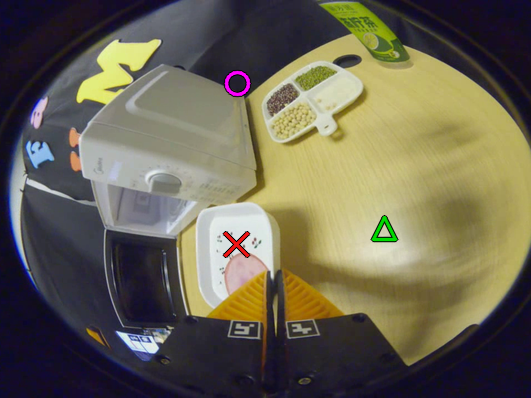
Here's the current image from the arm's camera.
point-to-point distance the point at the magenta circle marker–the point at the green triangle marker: 55.4 cm
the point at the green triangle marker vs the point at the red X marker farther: the point at the red X marker
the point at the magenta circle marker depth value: 42.3 cm
